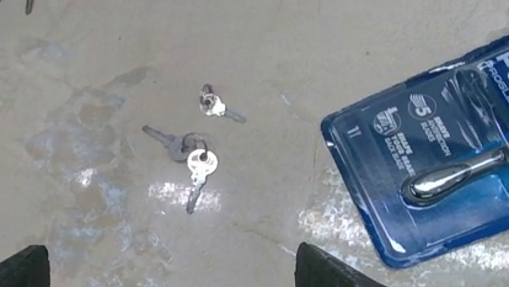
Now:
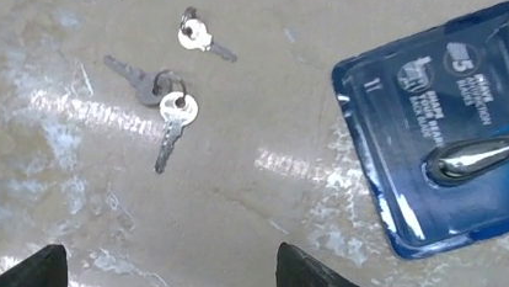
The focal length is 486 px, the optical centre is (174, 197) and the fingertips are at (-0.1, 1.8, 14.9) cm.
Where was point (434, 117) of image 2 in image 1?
[405, 153]
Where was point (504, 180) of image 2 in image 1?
[467, 198]
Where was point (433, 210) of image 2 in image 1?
[411, 227]
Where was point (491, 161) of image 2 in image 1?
[452, 183]
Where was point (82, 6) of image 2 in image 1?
[125, 90]
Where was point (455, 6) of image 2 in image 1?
[412, 67]
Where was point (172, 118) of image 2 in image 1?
[198, 170]
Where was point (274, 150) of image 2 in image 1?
[280, 189]
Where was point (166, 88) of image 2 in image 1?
[192, 147]
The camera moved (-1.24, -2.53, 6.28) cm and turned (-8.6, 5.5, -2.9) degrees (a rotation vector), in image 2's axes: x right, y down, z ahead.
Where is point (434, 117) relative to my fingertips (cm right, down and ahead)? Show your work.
Same point in image 1: (405, 153)
Lens distortion: small
Without the rotation = (405, 153) rotated by (8.6, -5.5, 2.9) degrees = (358, 92)
Parallax in x = 358 - 434 = -76 px
Pixels from centre = 358 - 174 = 184 px
Depth = (focal length × move right - pixels from centre × move ahead) / parallax = (486 × (-1.24) - 184 × 6.28) / (-76) = (-602.64 - 1155.52) / (-76) = -1758.16 / (-76) = 23.1 cm
Right of the camera ≈ 12.5 cm
Down from the camera ≈ -3.8 cm
From the fingertips = (right, down, depth) - fingertips = (12.5, -3.8, 23.1) - (-0.1, 1.8, 14.9) = (12.6, -5.6, 8.2) cm
Between the fingers? no
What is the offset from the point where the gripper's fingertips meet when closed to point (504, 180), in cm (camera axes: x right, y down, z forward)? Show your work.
Same point in image 1: (467, 198)
Lens distortion: small
Without the rotation = (467, 198) rotated by (8.6, -5.5, 2.9) degrees = (410, 139)
Parallax in x = 410 - 504 = -94 px
Pixels from centre = 410 - 174 = 236 px
Depth = (focal length × move right - pixels from centre × move ahead) / parallax = (486 × (-1.24) - 236 × 6.28) / (-94) = (-602.64 - 1482.08) / (-94) = -2084.72 / (-94) = 22.2 cm
Right of the camera ≈ 15.4 cm
Down from the camera ≈ -0.8 cm
From the fingertips = (right, down, depth) - fingertips = (15.4, -0.8, 22.2) - (-0.1, 1.8, 14.9) = (15.5, -2.6, 7.3) cm
Between the fingers? no
